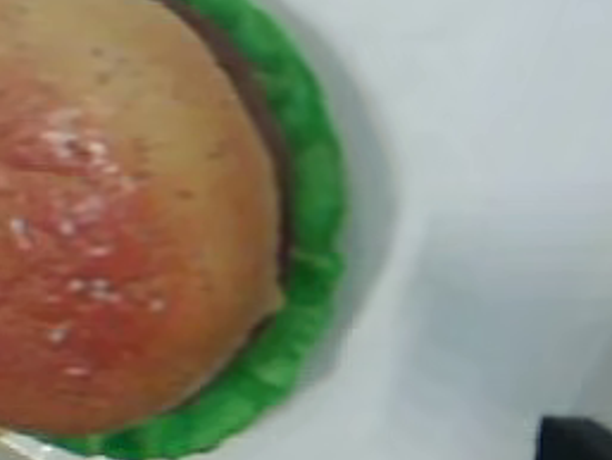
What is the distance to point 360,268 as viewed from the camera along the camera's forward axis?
285 mm

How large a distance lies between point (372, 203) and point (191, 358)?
80 mm

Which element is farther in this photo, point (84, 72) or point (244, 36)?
point (244, 36)

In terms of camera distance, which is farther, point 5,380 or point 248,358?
point 248,358

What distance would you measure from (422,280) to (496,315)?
19 millimetres

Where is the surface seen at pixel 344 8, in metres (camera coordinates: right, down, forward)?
(0.009, -0.052, 0.277)

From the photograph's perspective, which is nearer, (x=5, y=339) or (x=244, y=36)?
(x=5, y=339)

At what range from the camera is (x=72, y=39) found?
210 millimetres

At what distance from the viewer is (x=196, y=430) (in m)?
0.27

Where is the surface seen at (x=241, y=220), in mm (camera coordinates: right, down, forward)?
(-12, -2, 216)

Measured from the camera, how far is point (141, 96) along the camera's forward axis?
20.7 centimetres

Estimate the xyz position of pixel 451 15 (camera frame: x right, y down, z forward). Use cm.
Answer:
(3.3, -4.9, 27.3)

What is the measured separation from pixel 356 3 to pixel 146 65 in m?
0.08

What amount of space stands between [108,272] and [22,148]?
0.090 feet

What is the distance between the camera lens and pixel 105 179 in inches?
8.08

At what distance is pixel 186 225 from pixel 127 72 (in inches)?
1.16

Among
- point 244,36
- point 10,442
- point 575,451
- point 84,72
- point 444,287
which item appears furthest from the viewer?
point 10,442

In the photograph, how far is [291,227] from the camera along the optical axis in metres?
0.26

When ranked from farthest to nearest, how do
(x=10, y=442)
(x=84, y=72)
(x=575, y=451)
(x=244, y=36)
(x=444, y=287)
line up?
(x=10, y=442) > (x=444, y=287) > (x=244, y=36) > (x=84, y=72) > (x=575, y=451)

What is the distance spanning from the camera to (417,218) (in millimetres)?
281

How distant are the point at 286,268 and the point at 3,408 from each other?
0.07 metres

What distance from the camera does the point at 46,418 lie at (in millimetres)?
225

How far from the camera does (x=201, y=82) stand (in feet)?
0.70
